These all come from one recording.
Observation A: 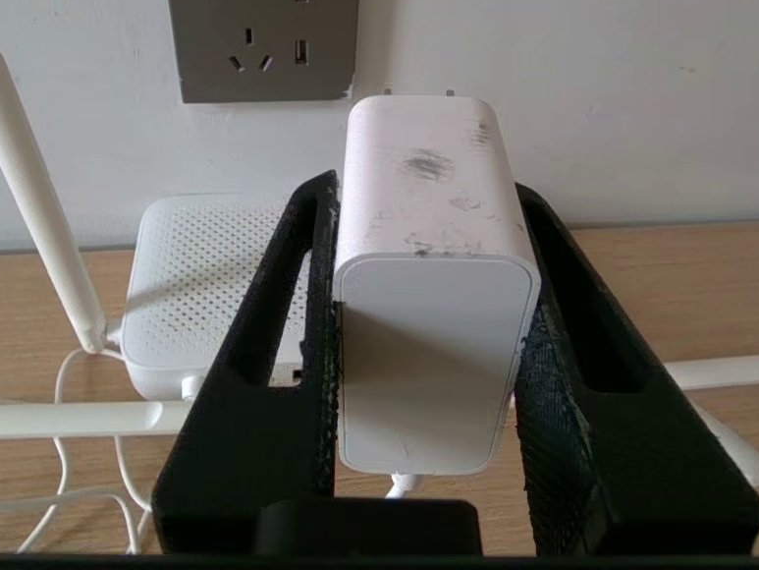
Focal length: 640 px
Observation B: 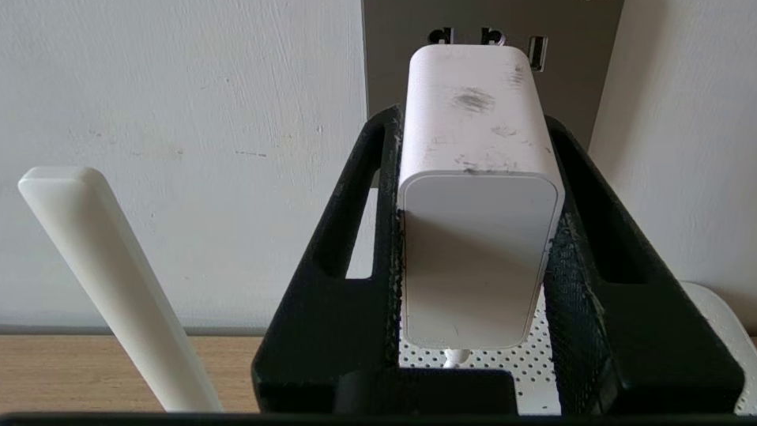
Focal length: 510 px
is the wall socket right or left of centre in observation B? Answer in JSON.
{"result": "right"}
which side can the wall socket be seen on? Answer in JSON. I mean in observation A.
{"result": "left"}
